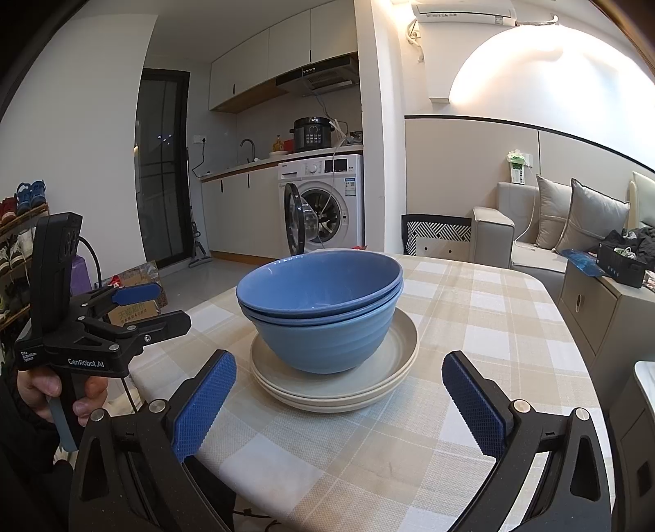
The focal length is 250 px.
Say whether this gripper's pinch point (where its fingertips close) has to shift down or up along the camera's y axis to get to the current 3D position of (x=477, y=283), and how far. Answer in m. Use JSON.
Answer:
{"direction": "up", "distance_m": 0.035}

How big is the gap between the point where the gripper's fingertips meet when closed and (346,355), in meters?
0.089

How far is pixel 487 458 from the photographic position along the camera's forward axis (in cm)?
15.1

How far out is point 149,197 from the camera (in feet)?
5.770

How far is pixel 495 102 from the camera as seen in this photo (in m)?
1.198

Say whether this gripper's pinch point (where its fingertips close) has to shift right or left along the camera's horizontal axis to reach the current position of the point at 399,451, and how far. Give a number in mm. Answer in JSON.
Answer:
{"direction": "right", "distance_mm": 52}

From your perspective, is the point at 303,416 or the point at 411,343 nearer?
the point at 303,416

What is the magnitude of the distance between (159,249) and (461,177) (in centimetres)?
269.4

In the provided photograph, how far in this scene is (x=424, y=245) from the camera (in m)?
1.856

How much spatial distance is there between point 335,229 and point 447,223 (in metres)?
0.847

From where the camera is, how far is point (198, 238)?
2297 mm

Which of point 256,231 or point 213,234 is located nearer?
point 256,231

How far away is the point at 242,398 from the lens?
0.795 feet

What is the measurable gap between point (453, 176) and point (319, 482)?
1.896 m

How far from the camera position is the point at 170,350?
31.5cm

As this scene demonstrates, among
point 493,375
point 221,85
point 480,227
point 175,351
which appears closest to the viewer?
point 493,375

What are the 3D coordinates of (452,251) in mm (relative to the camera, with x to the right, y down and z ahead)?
(857, -239, 1763)

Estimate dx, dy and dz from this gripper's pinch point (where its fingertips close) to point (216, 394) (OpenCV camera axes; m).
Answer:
(-0.050, 0.008, -0.045)

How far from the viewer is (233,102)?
1.932 meters

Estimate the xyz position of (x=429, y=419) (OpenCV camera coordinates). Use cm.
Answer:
(8.8, 13.4, 20.9)

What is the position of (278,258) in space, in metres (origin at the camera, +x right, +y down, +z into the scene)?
(-0.505, -0.202, 2.028)

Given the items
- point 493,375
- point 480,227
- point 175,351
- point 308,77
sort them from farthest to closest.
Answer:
point 308,77 > point 480,227 > point 175,351 > point 493,375

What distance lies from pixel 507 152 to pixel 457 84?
2.135 ft

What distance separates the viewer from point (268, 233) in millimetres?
1976

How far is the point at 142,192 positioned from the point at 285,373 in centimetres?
246.1

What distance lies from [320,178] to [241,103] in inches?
64.63
